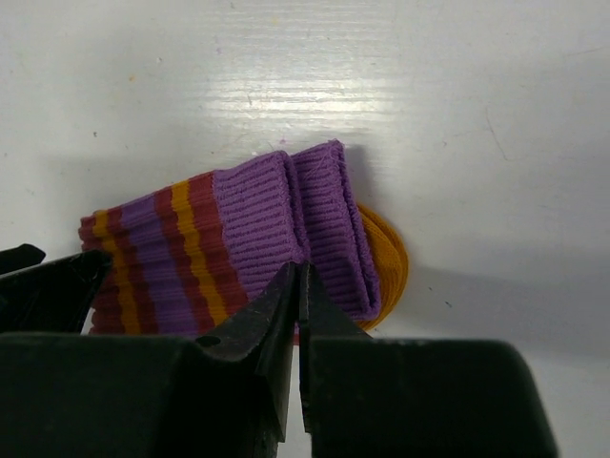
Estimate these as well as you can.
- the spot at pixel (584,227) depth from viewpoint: 0.140m
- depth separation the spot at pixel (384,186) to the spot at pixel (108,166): 0.057m
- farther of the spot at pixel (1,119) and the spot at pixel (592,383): the spot at pixel (1,119)
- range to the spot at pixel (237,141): 0.187m
